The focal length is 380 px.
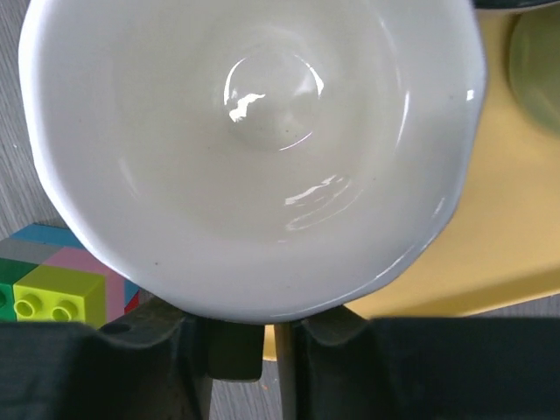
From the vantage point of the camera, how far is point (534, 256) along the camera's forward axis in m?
0.19

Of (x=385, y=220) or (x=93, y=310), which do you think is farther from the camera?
(x=93, y=310)

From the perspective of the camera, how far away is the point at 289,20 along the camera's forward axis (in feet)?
0.25

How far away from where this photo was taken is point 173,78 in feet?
0.25

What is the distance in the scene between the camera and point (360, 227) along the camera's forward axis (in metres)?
0.08

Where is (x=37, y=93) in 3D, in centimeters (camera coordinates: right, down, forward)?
(-4.4, -2.1, 6.6)

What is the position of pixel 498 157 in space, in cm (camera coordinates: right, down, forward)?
(9.9, -2.4, 17.9)

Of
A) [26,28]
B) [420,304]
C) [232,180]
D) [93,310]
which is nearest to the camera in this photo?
[26,28]

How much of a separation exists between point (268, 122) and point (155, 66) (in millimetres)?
26

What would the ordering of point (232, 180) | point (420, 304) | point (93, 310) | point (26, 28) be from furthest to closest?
point (420, 304) → point (93, 310) → point (232, 180) → point (26, 28)

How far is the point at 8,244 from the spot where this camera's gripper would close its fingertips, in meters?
0.12

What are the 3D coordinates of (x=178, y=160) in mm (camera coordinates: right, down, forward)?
(-22, -11, 80)

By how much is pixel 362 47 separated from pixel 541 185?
0.15m

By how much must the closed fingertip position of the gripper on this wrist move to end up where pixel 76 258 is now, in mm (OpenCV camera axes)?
(-85, 4, 27)

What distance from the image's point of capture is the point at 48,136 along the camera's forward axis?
0.224 feet

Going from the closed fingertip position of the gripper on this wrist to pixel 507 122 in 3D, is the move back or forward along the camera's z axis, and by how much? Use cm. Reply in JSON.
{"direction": "forward", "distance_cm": 2.6}

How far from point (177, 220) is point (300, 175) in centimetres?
2.9

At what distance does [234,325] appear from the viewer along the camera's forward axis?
0.322 ft

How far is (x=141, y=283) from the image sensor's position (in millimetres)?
79

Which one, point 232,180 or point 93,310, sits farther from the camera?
point 93,310

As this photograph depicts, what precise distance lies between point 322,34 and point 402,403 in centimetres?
6.8

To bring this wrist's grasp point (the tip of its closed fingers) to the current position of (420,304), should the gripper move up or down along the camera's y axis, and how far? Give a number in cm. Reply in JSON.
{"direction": "down", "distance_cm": 3.0}

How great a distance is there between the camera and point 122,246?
0.08 metres

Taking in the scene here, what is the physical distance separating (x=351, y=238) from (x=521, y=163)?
0.14m

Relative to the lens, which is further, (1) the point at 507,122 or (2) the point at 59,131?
(1) the point at 507,122

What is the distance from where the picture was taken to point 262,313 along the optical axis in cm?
8.2

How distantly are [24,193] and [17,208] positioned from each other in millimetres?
11
